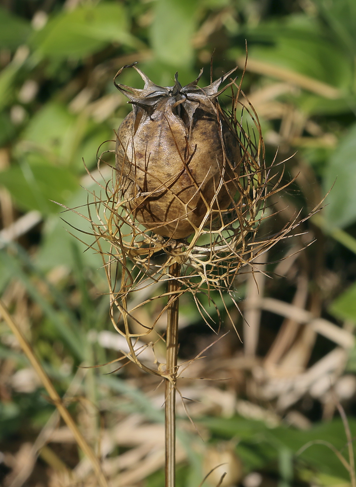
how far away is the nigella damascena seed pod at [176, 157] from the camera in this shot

About 12.8 cm.

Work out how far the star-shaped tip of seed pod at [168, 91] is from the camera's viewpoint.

About 13.1 cm.

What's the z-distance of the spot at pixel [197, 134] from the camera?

About 12.9 cm.

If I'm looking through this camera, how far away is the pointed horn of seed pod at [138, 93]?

About 13.4 cm.

